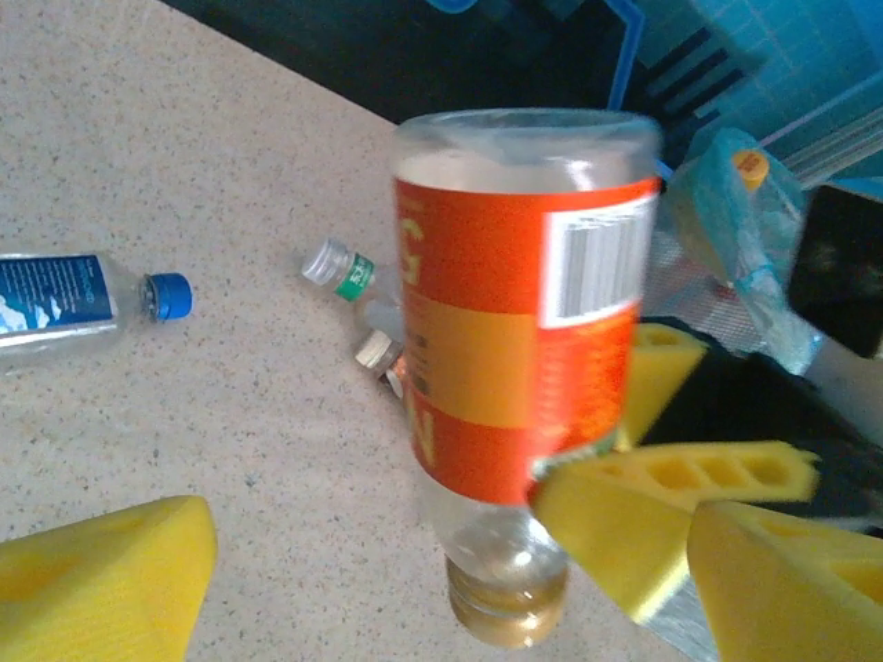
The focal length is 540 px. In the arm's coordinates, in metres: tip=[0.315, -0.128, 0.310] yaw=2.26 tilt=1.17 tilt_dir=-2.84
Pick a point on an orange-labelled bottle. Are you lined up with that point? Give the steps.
Orange-labelled bottle: at (511, 345)
Where the gripper would land if lowered vertically: (78, 608)
Offset right in the image ≈ 0.009 m
Offset up in the image ≈ 0.036 m
Image right, in the arm's axes = (cos(yaw), sin(yaw)) = (cos(2.26), sin(2.26)) = (-0.636, 0.772)
Image up, in the arm's axes = (-sin(yaw), cos(yaw)) = (-0.772, -0.636)
Move = offset right × image right + offset up × image up = 0.009 × (-0.636, 0.772) + 0.036 × (-0.772, -0.636) = (-0.034, -0.016) m
New position = tip + move = (0.315, -0.128) + (-0.034, -0.016) = (0.281, -0.144) m
Distance to move = √((-0.034)² + (-0.016)²) = 0.038 m
Lined up (within 0.02 m)? 0.038 ≥ 0.02, so no
